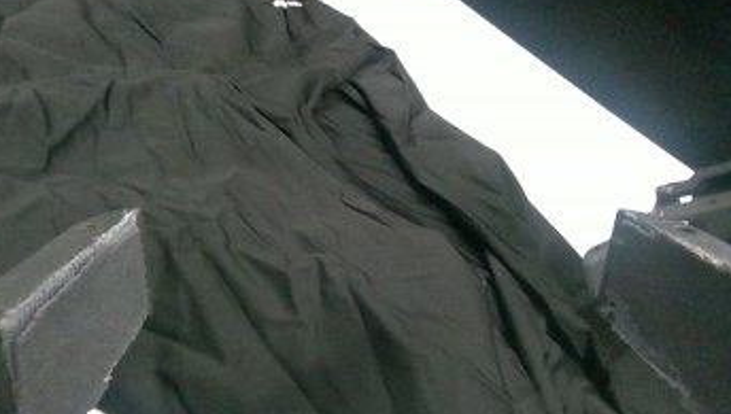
distance from camera to pixel column 477, row 260 (cm) = 24.8
distance camera to pixel column 117, row 412 (cm) = 13.8
point-to-point distance pixel column 370, row 177–pixel column 41, row 58 (cm) = 17.7
pixel column 504, row 325 distance to camera (cm) = 22.4
distance from camera to pixel column 11, row 207 (cm) = 15.6
depth excess of pixel column 370, row 177 over pixel column 69, row 223 (cm) = 9.8
